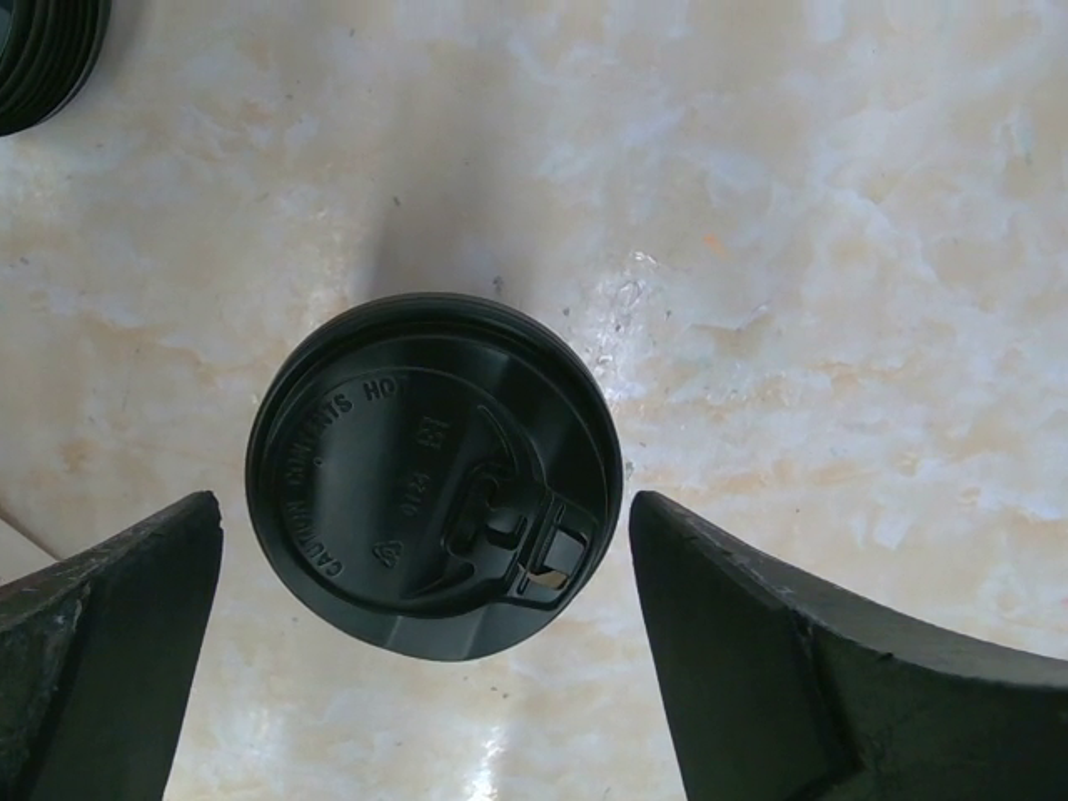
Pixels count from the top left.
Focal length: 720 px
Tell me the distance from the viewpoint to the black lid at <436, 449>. Roughly 16.1 cm.
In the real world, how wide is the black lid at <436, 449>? Close to 8.5 cm.
